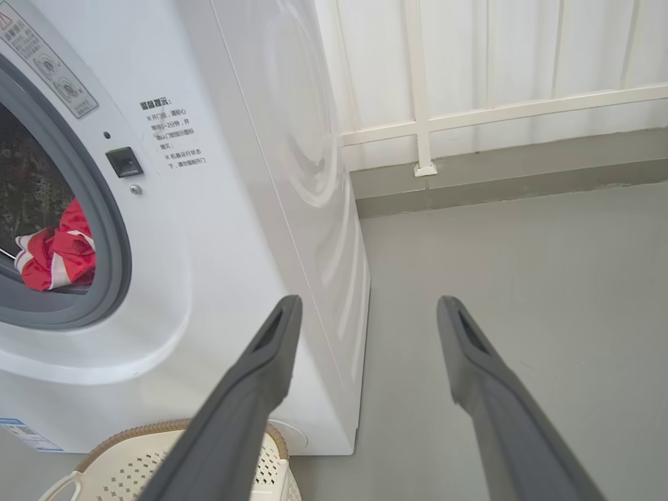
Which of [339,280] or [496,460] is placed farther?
[339,280]

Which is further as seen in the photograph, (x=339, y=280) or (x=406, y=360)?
(x=406, y=360)

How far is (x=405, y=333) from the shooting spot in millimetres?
663

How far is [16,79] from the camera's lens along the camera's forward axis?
0.254 meters

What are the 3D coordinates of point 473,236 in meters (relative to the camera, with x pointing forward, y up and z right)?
(0.866, 0.036, 0.364)

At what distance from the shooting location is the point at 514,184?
0.932 m

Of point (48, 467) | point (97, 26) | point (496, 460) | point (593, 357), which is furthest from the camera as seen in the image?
point (48, 467)

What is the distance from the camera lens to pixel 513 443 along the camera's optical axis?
56mm

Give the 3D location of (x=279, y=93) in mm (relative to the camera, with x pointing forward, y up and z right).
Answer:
(333, 152, -52)

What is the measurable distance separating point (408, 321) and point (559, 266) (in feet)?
1.151

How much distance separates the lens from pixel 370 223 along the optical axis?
1.050m

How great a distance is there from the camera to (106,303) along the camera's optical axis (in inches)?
14.93

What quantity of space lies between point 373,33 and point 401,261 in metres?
0.621

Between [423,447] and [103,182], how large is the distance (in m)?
0.503

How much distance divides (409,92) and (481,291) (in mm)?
618

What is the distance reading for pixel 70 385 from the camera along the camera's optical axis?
1.491 feet

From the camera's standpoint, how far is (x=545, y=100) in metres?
0.926

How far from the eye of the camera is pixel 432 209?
3.357 ft

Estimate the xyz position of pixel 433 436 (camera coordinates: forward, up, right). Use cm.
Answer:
(48.8, -27.3, 14.5)

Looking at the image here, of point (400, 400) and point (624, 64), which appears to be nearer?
point (400, 400)

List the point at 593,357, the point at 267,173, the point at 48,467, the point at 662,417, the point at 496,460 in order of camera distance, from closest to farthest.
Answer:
the point at 496,460, the point at 267,173, the point at 662,417, the point at 593,357, the point at 48,467

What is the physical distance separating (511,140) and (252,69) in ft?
3.403

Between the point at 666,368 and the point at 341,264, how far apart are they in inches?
20.48
